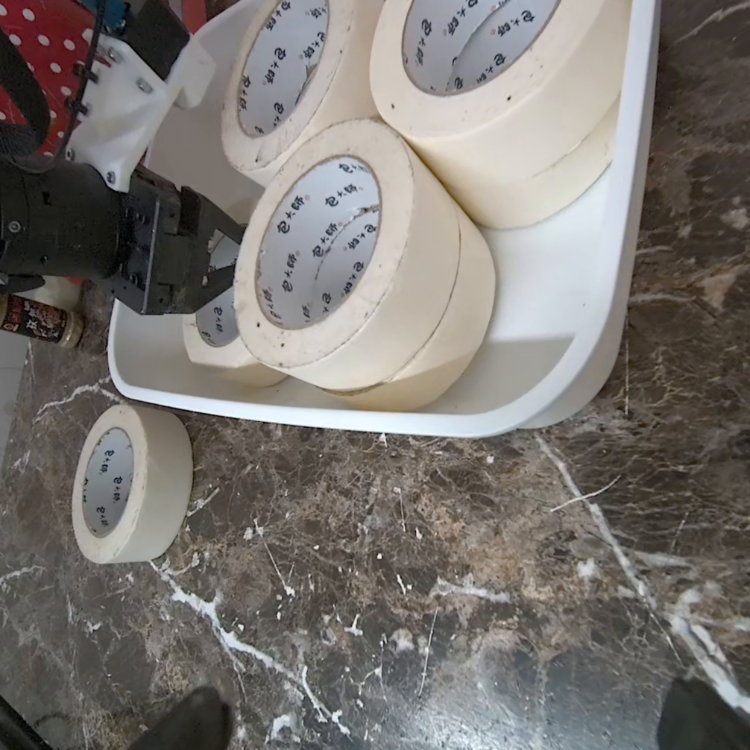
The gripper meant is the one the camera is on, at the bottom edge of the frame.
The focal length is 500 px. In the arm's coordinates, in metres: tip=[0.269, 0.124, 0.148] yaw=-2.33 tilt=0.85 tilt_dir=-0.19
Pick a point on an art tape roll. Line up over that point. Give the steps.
Art tape roll: at (149, 451)
Spot straight below the gripper: (624, 623)
Offset right in the picture ≈ -0.328 m
Offset up in the picture ≈ 0.091 m
Picture right, in the arm's axes = (cos(yaw), sin(yaw)) = (cos(-2.33), sin(-2.33)) = (-0.688, -0.725)
Picture up, in the arm's axes = (-sin(yaw), cos(yaw)) = (0.725, -0.688)
Move = offset right × picture right + offset up × picture up = -0.328 × (-0.688, -0.725) + 0.091 × (0.725, -0.688) = (0.292, 0.175) m
New position = tip + move = (0.269, 0.124) + (0.292, 0.175) = (0.561, 0.299) m
Length of the move = √(0.292² + 0.175²) = 0.340 m
Lined up before moving (within 0.02 m)? 0.340 ≥ 0.02, so no
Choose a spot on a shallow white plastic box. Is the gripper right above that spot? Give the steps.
Shallow white plastic box: at (577, 249)
Spot straight below the gripper: (624, 623)
Offset right in the picture ≈ -0.010 m
Offset up in the picture ≈ 0.163 m
Picture right, in the arm's axes = (cos(yaw), sin(yaw)) = (cos(-2.33), sin(-2.33)) = (-0.688, -0.725)
Picture up, in the arm's axes = (-sin(yaw), cos(yaw)) = (0.725, -0.688)
Move = offset right × picture right + offset up × picture up = -0.010 × (-0.688, -0.725) + 0.163 × (0.725, -0.688) = (0.125, -0.105) m
New position = tip + move = (0.269, 0.124) + (0.125, -0.105) = (0.394, 0.019) m
Length of the move = √(0.125² + (-0.105)²) = 0.163 m
Lined up (within 0.02 m)? 0.163 ≥ 0.02, so no
